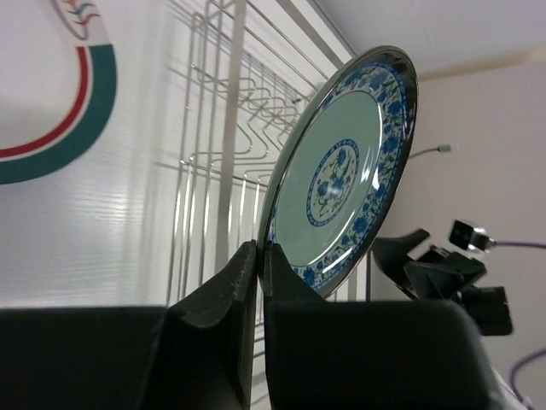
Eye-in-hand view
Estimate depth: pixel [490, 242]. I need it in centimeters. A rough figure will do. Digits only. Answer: 51
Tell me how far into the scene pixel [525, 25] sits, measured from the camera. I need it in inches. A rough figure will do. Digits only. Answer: 31
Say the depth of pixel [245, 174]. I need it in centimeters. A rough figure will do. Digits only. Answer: 48
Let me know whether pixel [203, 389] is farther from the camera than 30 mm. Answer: yes
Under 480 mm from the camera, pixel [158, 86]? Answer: yes
